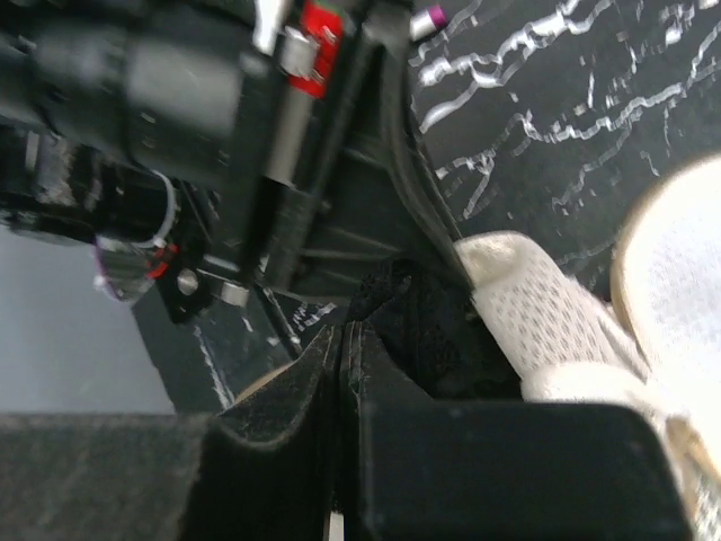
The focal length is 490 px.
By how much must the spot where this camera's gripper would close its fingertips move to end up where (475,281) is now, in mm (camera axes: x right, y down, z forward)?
(47, -15, 26)

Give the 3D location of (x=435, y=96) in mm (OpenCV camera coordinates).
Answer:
(48, -111, 310)

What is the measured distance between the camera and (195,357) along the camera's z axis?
1.279 ft

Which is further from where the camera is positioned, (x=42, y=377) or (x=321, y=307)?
(x=42, y=377)

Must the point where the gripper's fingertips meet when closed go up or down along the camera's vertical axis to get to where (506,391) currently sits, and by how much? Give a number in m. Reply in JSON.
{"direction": "down", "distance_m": 0.020}

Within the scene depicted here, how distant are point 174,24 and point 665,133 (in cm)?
23.0

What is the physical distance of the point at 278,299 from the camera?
355 mm

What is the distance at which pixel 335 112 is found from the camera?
0.12 m

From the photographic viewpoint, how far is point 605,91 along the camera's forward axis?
0.26 m

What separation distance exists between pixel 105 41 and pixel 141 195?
0.26m

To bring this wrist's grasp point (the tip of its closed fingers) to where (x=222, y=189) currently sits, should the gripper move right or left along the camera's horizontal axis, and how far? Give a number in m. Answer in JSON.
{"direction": "left", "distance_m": 0.034}

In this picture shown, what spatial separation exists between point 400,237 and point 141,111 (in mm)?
87

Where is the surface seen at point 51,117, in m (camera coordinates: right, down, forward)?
(-0.090, -0.044, 0.143)

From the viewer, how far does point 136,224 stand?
0.38m

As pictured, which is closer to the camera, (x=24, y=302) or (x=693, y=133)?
(x=693, y=133)

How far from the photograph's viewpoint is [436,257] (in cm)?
17.1

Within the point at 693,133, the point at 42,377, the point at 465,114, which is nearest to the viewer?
the point at 693,133

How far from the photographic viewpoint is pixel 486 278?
6.81 inches

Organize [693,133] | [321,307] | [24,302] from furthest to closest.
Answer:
[24,302], [321,307], [693,133]

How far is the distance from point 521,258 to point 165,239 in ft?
1.07

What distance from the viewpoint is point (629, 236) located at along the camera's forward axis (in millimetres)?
186

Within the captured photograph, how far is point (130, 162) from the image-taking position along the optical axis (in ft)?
0.51

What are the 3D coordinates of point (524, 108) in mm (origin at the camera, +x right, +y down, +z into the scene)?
(94, -93, 279)

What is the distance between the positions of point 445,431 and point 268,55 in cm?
10.3

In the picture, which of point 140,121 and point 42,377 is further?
point 42,377

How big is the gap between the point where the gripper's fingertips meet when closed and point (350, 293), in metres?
0.03

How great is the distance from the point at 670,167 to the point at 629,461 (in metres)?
0.26
